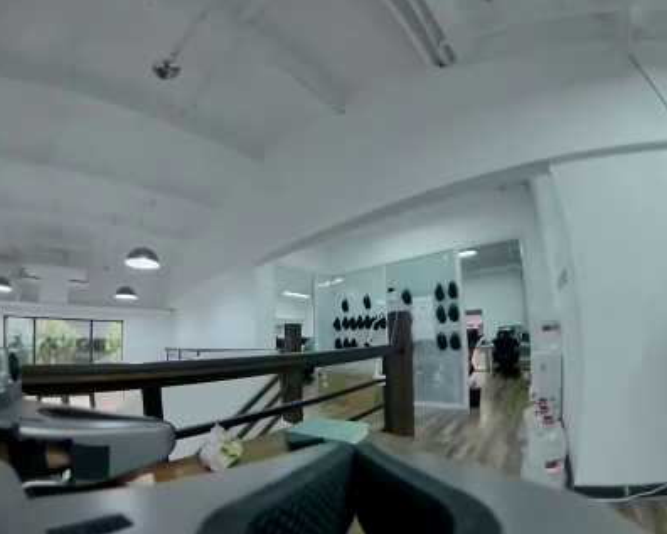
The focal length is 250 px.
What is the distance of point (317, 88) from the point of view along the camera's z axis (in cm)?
247.6

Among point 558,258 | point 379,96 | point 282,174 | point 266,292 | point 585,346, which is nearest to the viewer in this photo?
point 585,346

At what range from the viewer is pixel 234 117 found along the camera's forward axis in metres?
2.88

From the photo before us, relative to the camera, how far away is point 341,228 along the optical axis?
2540 mm

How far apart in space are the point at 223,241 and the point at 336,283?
7.108ft

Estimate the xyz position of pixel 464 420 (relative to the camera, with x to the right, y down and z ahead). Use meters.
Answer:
(1.563, 1.797, 2.419)

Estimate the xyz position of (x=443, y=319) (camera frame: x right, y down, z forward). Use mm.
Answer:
(1606, 728, 3404)

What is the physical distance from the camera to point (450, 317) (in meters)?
3.35

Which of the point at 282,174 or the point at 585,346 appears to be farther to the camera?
the point at 282,174

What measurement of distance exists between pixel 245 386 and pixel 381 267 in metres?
2.91

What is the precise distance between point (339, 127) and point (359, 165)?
708 mm

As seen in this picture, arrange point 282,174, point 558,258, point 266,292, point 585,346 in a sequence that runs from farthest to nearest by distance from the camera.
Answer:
point 266,292, point 282,174, point 558,258, point 585,346

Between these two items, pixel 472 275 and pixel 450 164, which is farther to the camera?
pixel 472 275

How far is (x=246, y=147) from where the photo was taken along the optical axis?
342.3cm

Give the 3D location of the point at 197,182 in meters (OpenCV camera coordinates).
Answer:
(-2.113, -1.365, 3.781)

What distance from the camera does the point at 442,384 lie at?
3.15 meters

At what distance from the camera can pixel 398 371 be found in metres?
1.68

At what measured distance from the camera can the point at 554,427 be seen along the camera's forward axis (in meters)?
1.01

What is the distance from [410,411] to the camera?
1672 mm

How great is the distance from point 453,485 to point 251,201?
3966 mm

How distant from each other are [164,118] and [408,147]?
2823 millimetres

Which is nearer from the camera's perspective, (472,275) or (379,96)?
(379,96)

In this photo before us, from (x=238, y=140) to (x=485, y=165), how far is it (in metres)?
3.07
